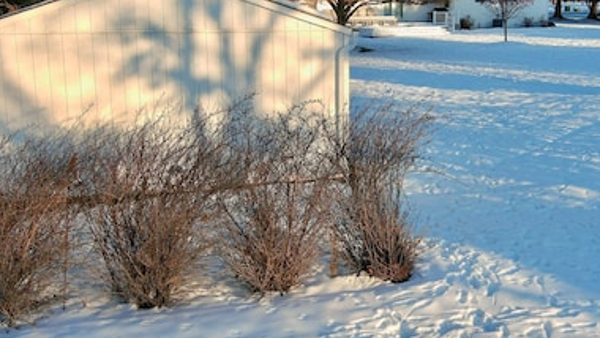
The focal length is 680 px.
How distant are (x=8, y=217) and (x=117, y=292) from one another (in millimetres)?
1042

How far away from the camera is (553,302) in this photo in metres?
5.28

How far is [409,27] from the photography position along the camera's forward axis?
38.5m

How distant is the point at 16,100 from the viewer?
839 cm

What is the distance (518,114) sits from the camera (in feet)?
44.3

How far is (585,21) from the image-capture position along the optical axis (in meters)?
47.8

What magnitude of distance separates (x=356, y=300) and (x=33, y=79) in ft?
16.4

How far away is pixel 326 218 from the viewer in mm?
5796

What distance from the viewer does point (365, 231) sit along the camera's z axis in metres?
5.94

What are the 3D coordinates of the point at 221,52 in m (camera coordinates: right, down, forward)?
(-0.96, -1.45, 8.67)

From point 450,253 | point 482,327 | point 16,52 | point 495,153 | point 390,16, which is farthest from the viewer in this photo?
point 390,16

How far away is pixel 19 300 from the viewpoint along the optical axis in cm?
536

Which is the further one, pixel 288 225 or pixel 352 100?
pixel 352 100

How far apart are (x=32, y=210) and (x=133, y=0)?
387cm

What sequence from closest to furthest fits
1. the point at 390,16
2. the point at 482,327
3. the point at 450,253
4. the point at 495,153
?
1. the point at 482,327
2. the point at 450,253
3. the point at 495,153
4. the point at 390,16

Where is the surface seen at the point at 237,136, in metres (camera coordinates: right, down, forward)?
(-0.68, -0.36, 7.69)

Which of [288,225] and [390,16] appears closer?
[288,225]

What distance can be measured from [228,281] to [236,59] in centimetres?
355

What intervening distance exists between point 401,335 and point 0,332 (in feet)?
9.45

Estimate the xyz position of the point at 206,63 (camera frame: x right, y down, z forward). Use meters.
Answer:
(-1.15, -1.31, 8.67)

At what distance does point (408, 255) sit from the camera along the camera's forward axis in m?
6.06

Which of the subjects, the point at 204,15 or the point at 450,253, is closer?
the point at 450,253

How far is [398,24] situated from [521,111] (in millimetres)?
30077
